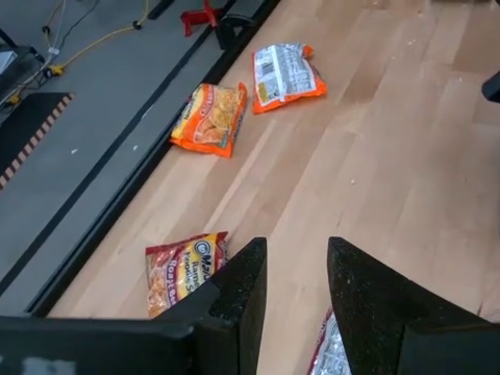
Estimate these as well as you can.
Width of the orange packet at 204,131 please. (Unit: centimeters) 9.1cm
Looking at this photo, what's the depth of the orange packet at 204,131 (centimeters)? 53.4cm
